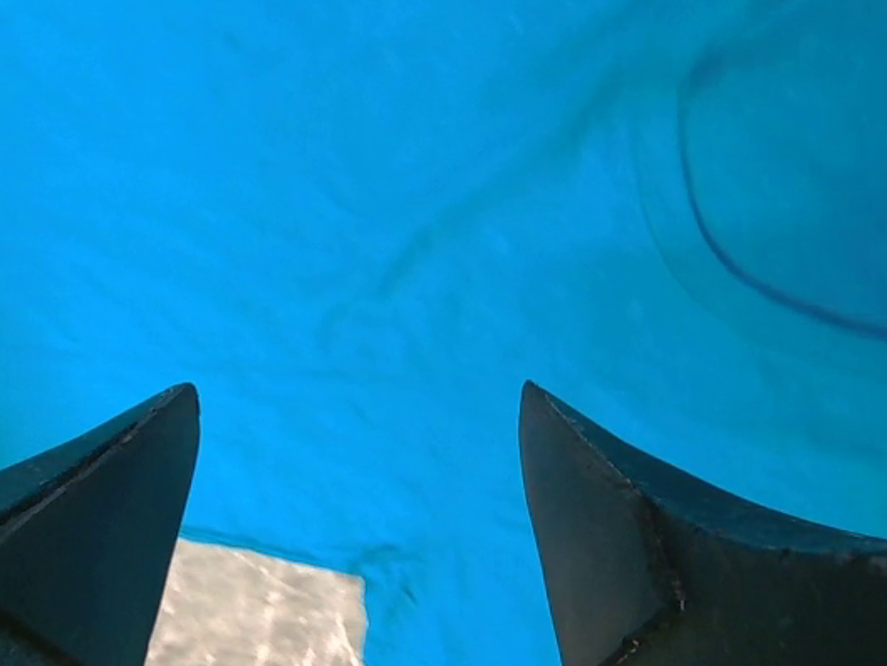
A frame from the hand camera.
**Along the gripper's forward direction, how far do the fingertips have left to the cloth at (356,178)? I need it in inches. Number only.**
6.0

